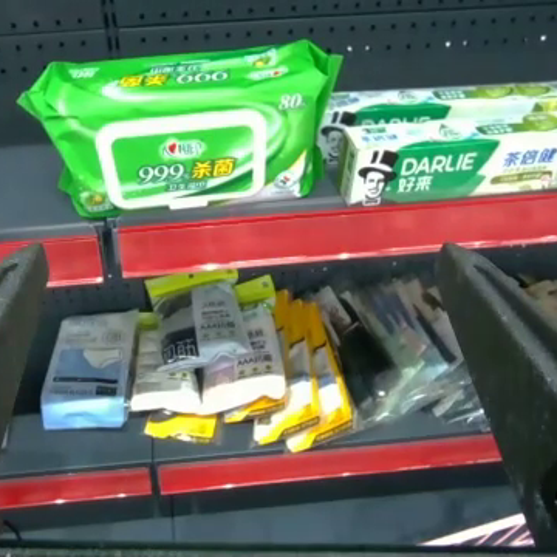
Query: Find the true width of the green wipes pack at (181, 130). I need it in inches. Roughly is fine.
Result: 4 in
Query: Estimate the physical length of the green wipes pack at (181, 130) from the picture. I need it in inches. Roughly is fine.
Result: 7 in
